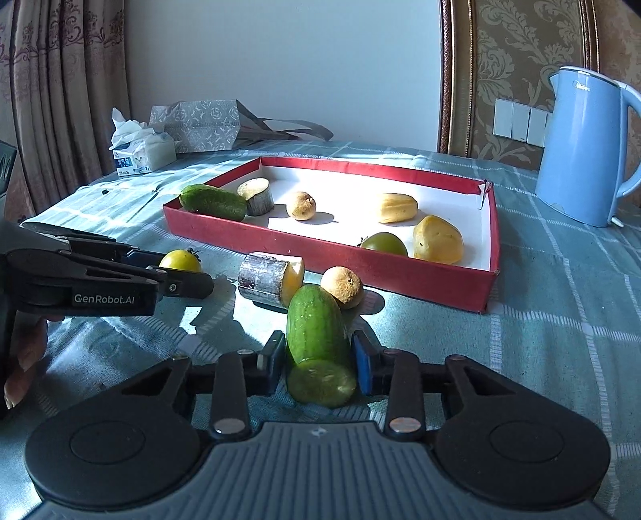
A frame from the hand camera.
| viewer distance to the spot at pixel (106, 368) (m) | 0.152 |
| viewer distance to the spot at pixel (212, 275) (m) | 0.238 |
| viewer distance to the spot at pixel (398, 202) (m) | 0.282 |
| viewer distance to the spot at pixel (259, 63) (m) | 0.752 |
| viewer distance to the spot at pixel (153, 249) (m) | 0.279 |
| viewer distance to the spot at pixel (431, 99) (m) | 0.612 |
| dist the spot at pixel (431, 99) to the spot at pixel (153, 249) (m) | 0.680 |
